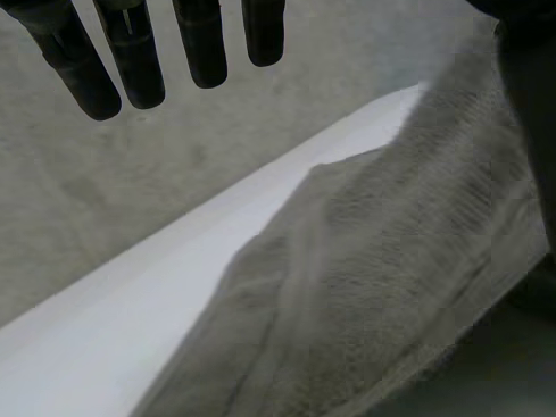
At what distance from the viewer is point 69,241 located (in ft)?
1.952

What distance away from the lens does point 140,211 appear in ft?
2.138

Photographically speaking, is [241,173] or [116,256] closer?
[116,256]

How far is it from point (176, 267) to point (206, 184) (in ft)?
0.924

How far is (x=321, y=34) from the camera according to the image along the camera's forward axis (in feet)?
2.836

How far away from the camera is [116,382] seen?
28.0 cm

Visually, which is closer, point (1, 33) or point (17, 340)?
point (17, 340)

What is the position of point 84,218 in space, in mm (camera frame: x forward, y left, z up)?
(607, 265, -14)

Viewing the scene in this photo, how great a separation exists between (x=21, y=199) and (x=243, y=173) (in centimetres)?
33.5

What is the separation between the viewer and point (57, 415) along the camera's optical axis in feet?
0.891

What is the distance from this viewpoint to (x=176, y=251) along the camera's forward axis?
0.509m

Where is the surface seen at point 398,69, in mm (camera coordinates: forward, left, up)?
(990, -265, 305)

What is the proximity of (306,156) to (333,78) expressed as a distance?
243 millimetres

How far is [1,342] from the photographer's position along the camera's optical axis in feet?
1.578

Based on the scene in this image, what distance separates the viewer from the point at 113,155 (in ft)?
2.074

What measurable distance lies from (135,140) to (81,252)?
178 mm

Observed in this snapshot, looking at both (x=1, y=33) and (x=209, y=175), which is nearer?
(x=1, y=33)
